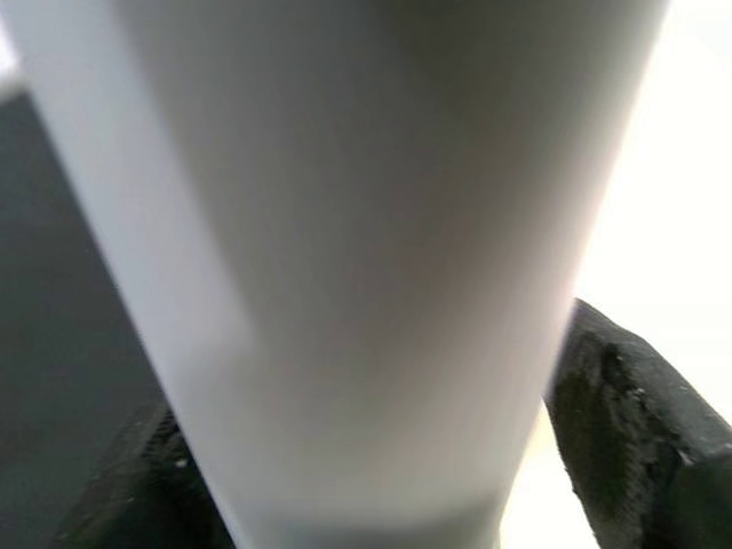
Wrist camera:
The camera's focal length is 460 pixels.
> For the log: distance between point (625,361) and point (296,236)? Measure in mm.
52 mm
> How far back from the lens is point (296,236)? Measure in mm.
44 mm
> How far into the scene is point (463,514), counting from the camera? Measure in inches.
2.5 in
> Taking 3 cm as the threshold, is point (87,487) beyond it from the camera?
yes
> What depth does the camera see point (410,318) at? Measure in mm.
49 mm
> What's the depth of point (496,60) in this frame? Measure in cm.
3.8 cm
